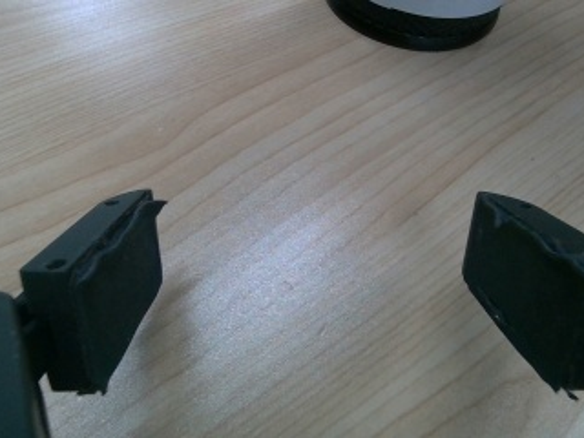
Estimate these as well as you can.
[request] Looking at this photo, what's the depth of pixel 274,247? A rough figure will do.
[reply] 5 inches.
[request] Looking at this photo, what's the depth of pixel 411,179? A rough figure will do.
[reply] 5 inches.
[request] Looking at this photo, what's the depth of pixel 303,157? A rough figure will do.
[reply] 5 inches.
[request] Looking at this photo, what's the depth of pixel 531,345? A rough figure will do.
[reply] 3 inches.
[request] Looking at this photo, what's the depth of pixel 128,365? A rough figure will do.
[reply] 4 inches.
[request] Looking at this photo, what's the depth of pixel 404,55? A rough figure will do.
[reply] 7 inches.
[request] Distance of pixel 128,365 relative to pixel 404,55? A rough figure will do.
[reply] 6 inches.
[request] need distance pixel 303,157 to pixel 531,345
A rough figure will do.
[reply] 3 inches.
